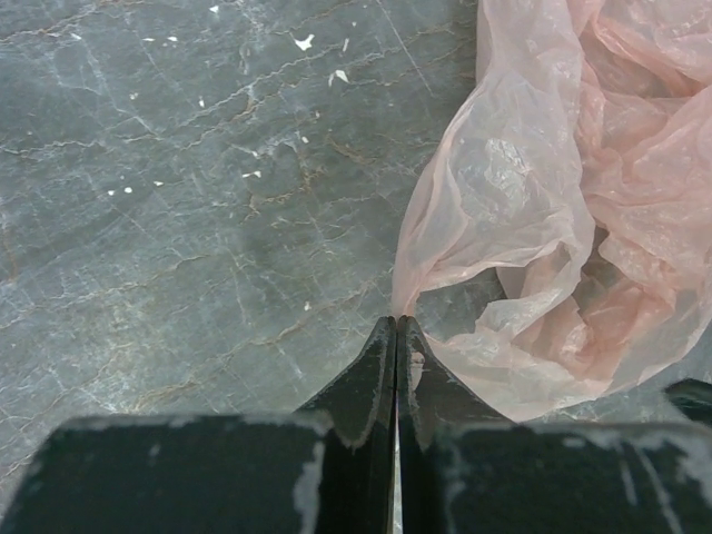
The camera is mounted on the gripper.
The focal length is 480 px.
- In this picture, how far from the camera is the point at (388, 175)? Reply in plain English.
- The point at (388, 175) is at a depth of 27.6 centimeters.
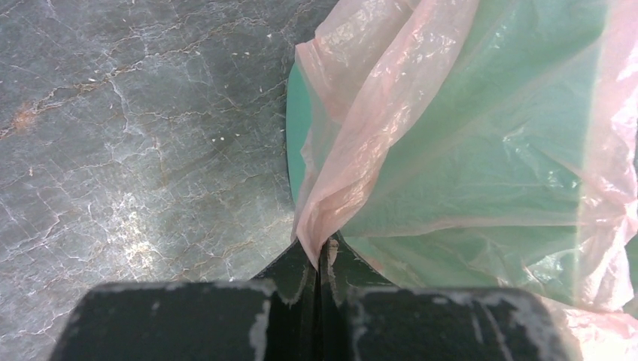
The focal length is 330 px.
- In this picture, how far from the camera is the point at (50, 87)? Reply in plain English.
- The point at (50, 87) is at a depth of 23.1 centimeters.
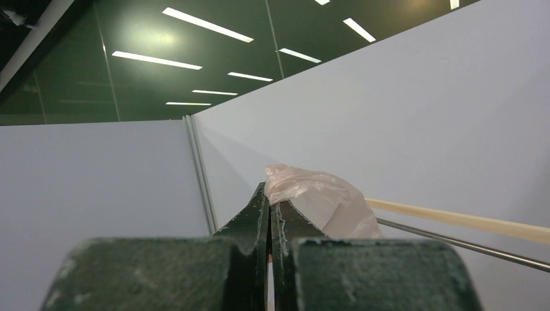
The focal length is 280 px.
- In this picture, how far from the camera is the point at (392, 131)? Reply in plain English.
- The point at (392, 131) is at a depth of 66.6 centimeters.
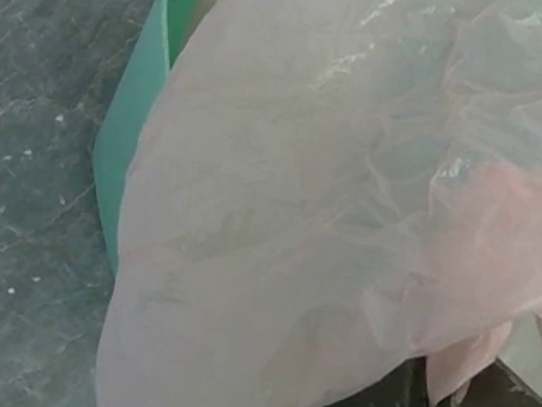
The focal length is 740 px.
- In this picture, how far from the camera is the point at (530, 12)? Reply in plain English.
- The point at (530, 12) is at a depth of 13.0 centimeters.
